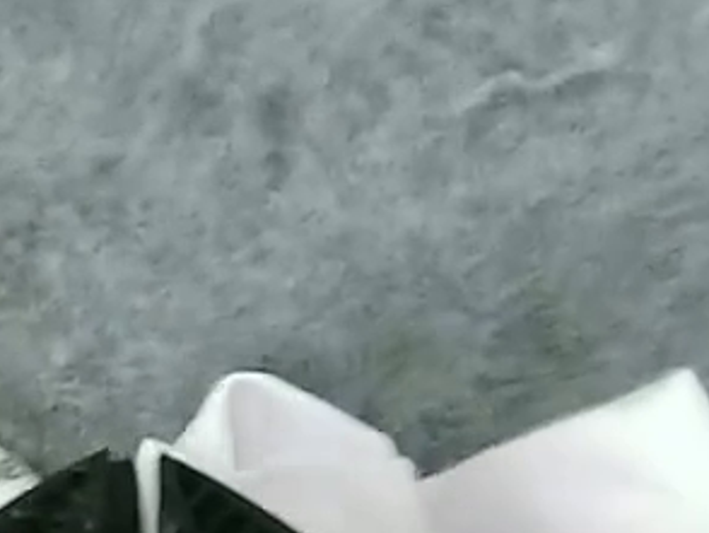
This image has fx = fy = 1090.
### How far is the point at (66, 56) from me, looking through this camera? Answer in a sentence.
From the viewpoint of this photo, the point at (66, 56) is 13.5 cm away.

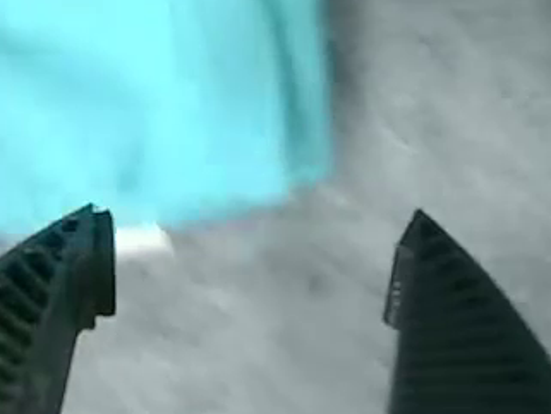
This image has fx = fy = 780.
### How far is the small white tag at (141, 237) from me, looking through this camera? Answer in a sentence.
From the viewpoint of this photo, the small white tag at (141, 237) is 18.6 cm away.

